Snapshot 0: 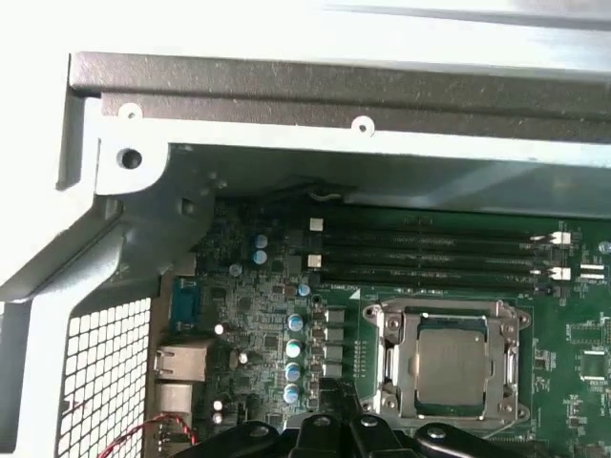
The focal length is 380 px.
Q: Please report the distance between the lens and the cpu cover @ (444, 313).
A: around 22.4 centimeters
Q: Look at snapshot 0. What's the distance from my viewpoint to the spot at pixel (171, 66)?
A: around 8.0 centimeters
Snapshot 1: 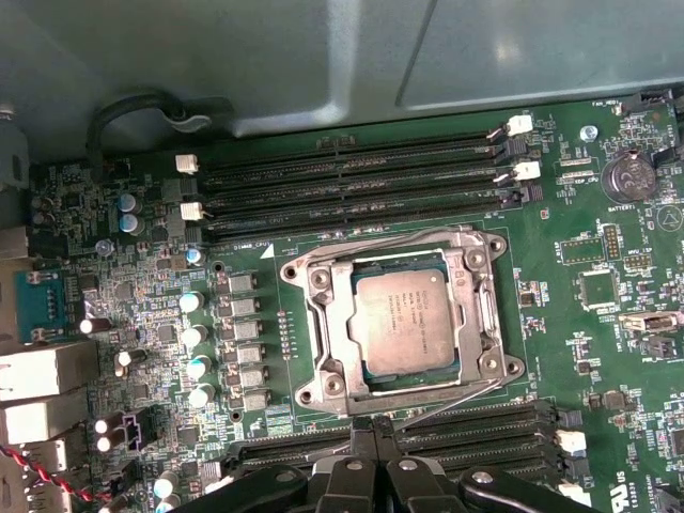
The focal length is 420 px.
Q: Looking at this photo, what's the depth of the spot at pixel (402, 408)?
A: around 18.8 centimeters
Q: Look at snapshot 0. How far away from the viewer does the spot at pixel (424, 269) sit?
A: around 22.7 centimeters
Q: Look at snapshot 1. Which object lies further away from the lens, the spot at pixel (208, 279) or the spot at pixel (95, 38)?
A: the spot at pixel (208, 279)
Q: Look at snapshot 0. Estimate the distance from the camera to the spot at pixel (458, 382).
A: around 21.7 centimeters
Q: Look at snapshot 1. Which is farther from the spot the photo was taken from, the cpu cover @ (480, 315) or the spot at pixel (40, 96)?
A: the cpu cover @ (480, 315)
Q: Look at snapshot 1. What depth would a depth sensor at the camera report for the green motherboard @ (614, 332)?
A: around 19.3 centimeters
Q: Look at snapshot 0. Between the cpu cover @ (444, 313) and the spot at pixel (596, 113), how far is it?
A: around 16.2 centimeters
